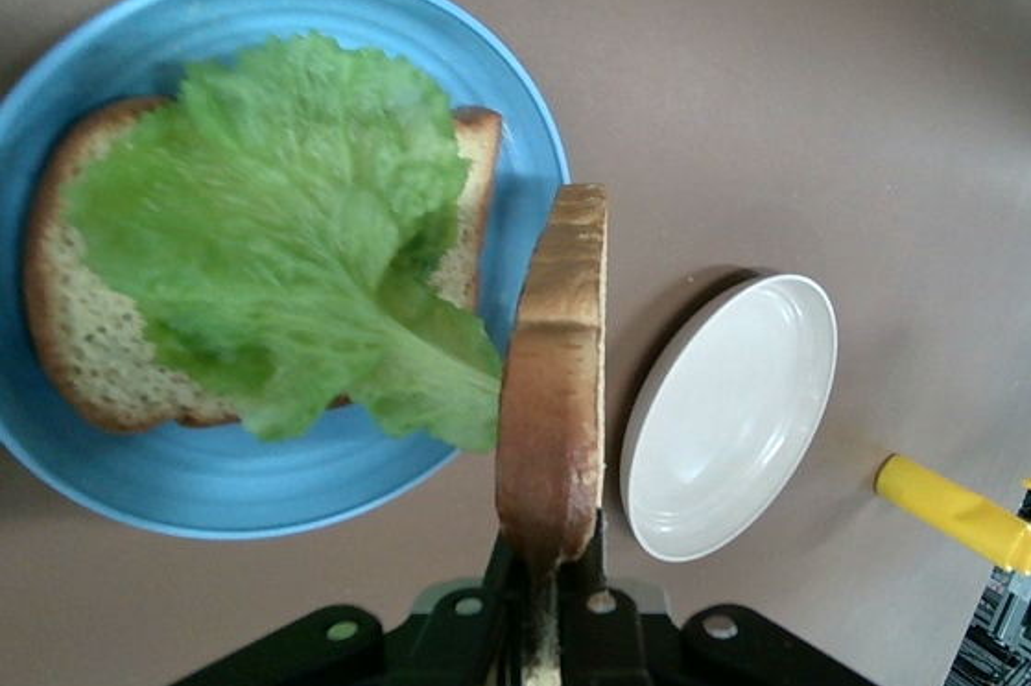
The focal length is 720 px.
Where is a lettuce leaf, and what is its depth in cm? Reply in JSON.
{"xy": [296, 273], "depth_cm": 21.5}
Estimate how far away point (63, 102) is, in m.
0.19
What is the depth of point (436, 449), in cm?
30.1
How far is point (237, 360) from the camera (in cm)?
22.2
